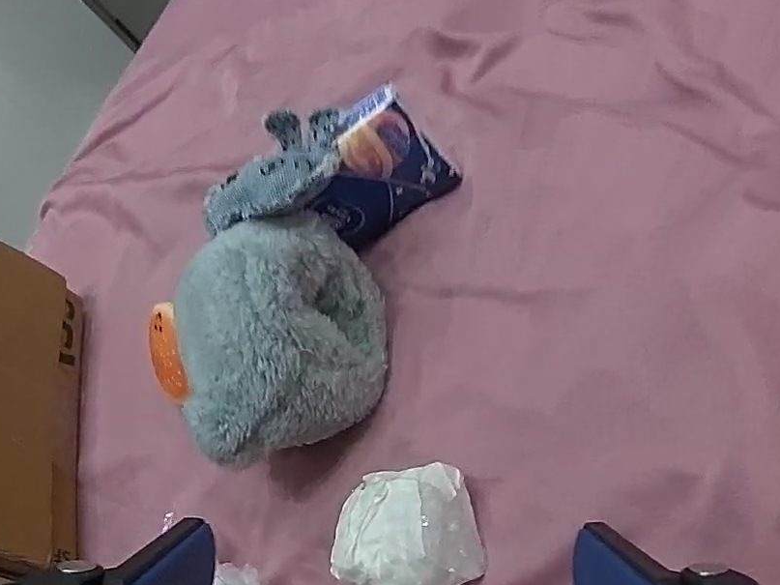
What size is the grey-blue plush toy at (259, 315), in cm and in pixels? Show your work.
Real span ≈ 8.5 cm
Endpoints: (218, 233), (321, 439)
Apparent span = √((321 − 218)² + (439 − 233)²) = 230 px
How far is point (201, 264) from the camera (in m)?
0.26
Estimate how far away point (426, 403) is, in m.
0.27
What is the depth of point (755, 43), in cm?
26.1
